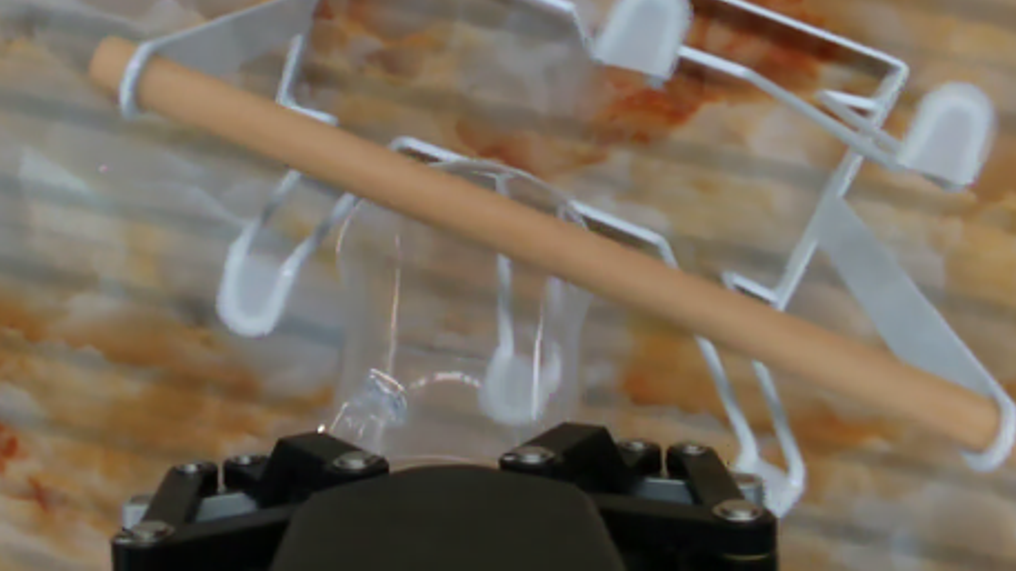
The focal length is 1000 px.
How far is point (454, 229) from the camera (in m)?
0.250
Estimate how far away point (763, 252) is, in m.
0.438
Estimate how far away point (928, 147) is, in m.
0.249
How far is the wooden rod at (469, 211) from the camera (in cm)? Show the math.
Physical span ≈ 22.6 cm
Edge pixels: (140, 76), (995, 428)
Span in the image = √((995 - 140)² + (428 - 76)²) = 925 px
Depth = focal length × physical span / span in the image = 1000 × 22.6 / 925 = 24.4 cm
